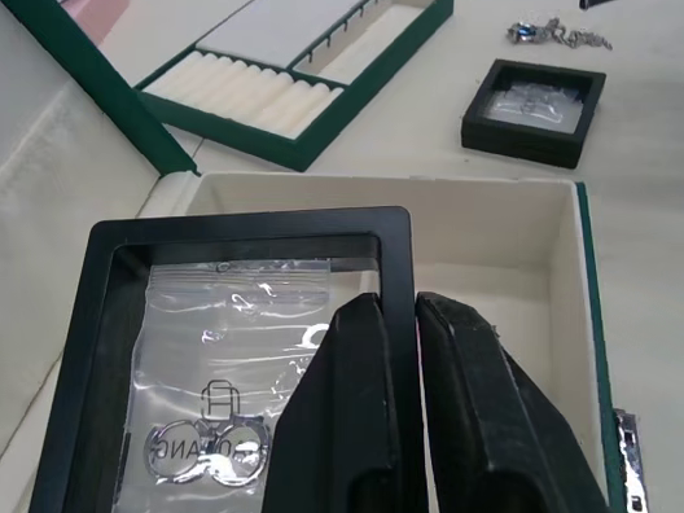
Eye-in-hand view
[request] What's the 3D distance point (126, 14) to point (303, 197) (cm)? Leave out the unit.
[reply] 40.0
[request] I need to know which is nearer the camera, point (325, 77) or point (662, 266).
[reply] point (662, 266)
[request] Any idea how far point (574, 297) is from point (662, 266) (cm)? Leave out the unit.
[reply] 9.2
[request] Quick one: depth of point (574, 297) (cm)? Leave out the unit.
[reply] 18.1
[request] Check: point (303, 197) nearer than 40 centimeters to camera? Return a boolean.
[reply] True
